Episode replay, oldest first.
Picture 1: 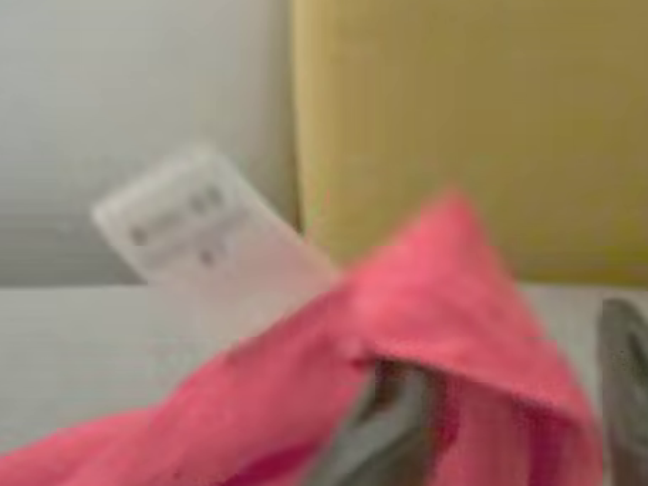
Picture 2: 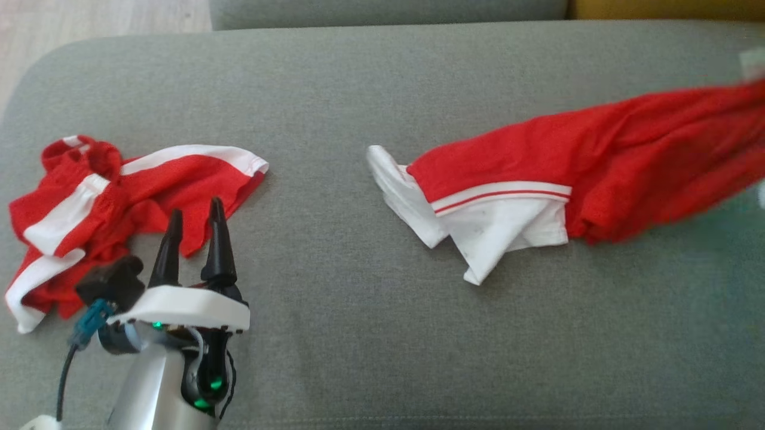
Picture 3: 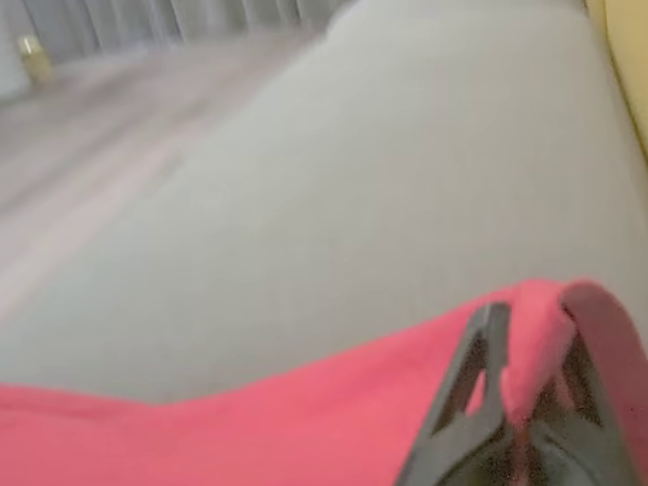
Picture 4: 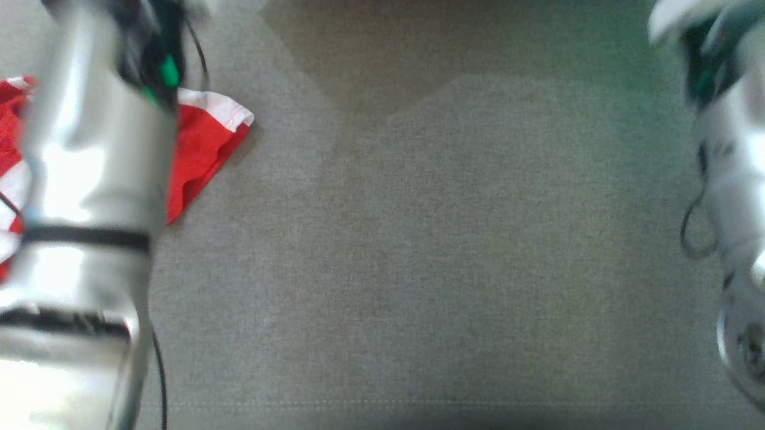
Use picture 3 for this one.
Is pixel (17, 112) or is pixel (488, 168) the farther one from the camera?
pixel (17, 112)
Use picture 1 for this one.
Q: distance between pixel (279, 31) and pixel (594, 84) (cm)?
51.1cm
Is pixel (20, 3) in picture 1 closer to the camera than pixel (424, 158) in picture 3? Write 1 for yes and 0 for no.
0
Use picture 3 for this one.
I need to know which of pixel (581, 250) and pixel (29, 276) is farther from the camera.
pixel (29, 276)
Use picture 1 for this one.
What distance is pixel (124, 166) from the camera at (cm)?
55.4cm
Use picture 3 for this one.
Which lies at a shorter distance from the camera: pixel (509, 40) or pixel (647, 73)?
pixel (647, 73)
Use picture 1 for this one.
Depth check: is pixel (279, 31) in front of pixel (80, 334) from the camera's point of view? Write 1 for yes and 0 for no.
0
